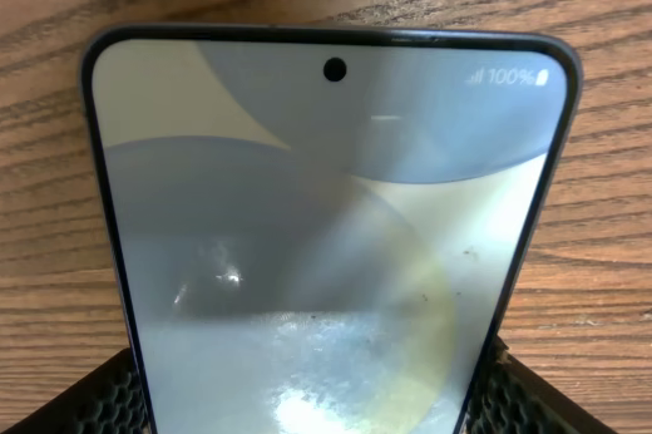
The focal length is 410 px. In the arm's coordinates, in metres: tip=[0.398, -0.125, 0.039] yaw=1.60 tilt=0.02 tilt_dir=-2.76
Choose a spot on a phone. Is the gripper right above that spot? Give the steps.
Phone: pixel (325, 158)
Spot straight below the gripper: (287, 370)
Gap right in the picture ≈ 0.007 m
Gap up in the picture ≈ 0.054 m
Picture right, in the arm's axes = (cos(yaw), sin(yaw)) = (cos(1.60), sin(1.60)) = (-0.029, 1.000)
Picture up, in the arm's axes = (-sin(yaw), cos(yaw)) = (-1.000, -0.029)
Move = gap right * picture right + gap up * picture up = 0.007 * (-0.029, 1.000) + 0.054 * (-1.000, -0.029) = (-0.054, 0.005) m
New position = tip + move = (0.398, -0.125) + (-0.054, 0.005) = (0.344, -0.120) m
Length of the move = sqrt((-0.054)^2 + 0.005^2) = 0.054 m
Lined up (within 0.02 m)? 0.054 >= 0.02, so no
